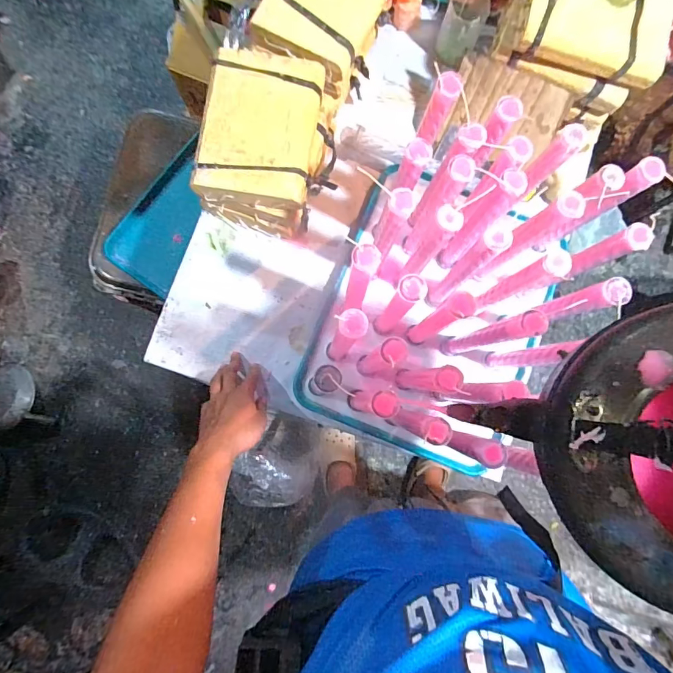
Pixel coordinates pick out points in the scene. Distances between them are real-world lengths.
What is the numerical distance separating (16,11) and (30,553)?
5.977ft

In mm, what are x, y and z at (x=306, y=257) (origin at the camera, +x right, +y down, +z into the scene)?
(-52, -136, 733)

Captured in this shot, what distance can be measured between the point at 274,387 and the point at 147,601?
361 millimetres

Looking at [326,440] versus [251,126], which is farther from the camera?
[326,440]

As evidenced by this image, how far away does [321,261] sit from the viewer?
0.731m

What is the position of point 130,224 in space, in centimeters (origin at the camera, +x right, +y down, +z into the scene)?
(-49.1, -26.7, 101.5)

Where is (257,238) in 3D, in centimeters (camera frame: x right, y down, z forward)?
(-13.6, -16.8, 72.8)

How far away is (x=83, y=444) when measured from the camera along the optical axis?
1.415 metres

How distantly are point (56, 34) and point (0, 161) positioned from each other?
48.3 cm

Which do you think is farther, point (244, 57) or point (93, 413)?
point (93, 413)

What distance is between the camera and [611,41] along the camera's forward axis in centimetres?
60.2

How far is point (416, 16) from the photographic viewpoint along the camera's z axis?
29.33 inches

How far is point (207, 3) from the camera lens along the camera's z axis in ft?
3.648

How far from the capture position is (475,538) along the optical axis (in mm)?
520

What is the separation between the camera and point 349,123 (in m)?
0.742

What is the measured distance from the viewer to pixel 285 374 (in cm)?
69.7

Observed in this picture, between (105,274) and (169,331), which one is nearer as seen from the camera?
(169,331)

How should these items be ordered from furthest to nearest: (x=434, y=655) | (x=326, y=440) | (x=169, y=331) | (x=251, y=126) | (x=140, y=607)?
(x=326, y=440) → (x=169, y=331) → (x=251, y=126) → (x=140, y=607) → (x=434, y=655)

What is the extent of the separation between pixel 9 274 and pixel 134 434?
66.1 cm

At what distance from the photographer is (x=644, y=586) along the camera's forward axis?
25.6cm

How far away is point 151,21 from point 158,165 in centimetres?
85.7

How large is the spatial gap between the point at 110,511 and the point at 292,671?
4.193 ft

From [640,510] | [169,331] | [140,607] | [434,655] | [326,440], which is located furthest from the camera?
[326,440]
